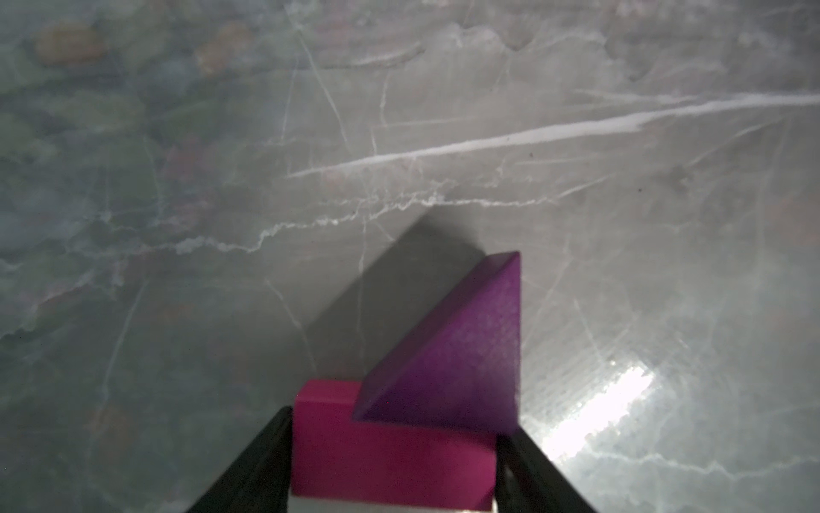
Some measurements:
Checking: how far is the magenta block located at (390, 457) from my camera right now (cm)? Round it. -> 8 cm
